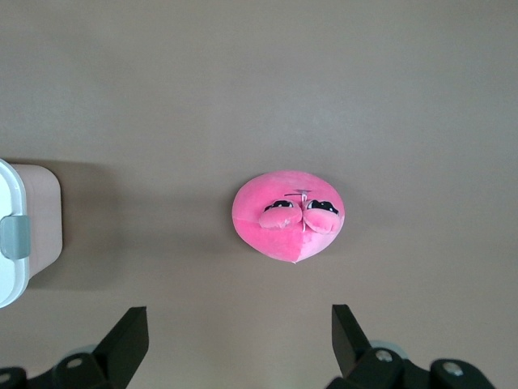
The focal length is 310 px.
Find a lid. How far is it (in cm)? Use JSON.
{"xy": [14, 226], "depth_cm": 45.1}
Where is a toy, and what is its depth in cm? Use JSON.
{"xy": [288, 214], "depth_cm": 41.6}
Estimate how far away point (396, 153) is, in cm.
59.7
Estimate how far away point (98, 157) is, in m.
0.60
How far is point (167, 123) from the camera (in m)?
0.59
